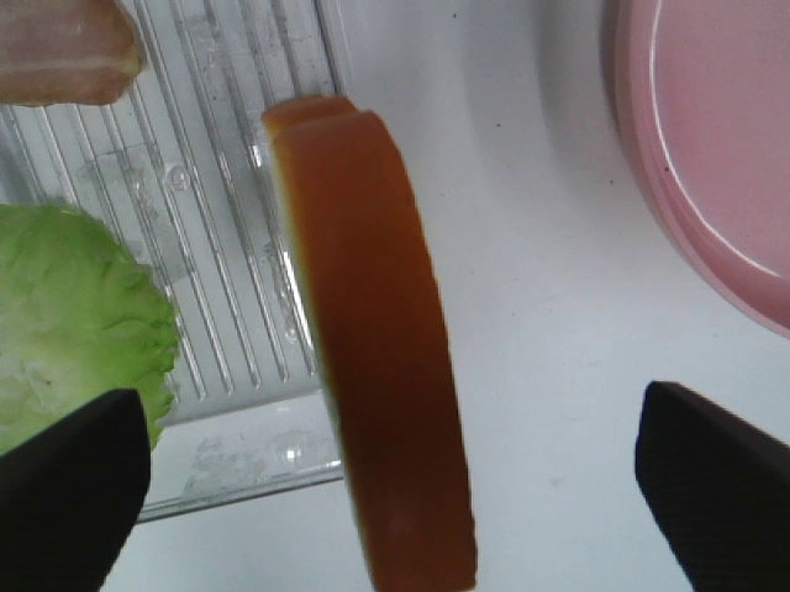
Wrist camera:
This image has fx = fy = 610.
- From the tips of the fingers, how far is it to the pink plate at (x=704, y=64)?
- 6.9 inches
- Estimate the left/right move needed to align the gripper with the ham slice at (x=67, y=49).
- 4.2 inches to the left
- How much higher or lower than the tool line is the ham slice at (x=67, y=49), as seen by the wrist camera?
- 2.7 inches up
